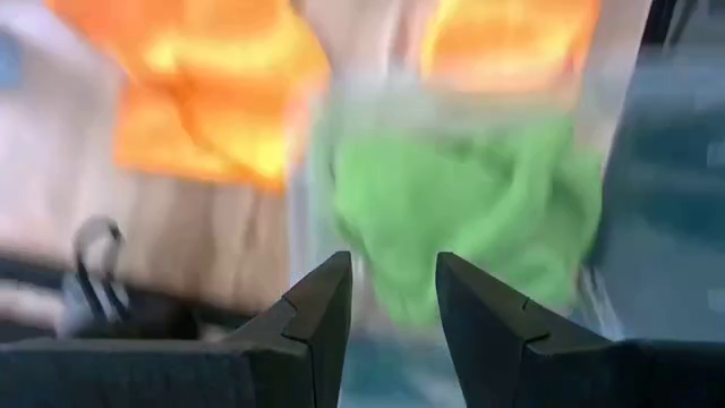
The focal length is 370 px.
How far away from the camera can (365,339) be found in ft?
1.14

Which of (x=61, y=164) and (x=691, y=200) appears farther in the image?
(x=691, y=200)

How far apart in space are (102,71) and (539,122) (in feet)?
1.32

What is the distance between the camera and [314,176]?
33.9cm

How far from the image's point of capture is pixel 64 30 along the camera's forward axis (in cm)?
31.9

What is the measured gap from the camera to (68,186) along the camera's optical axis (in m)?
0.33

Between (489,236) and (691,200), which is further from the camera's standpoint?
(691,200)

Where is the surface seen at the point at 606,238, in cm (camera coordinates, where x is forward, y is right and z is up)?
(35.5, 23.6, -3.0)

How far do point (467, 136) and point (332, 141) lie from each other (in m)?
0.13

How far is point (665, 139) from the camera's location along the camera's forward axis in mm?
353

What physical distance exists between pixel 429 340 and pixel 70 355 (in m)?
0.35

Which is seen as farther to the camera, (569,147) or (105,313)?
(569,147)

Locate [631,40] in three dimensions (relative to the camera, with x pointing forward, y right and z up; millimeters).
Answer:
(347, 255, 160)

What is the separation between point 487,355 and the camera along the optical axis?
72 mm

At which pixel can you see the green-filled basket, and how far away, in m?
(476, 215), 0.330 m

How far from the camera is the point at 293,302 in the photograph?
2.85 inches

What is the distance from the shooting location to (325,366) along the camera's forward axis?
67 mm

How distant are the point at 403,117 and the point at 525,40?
126 mm
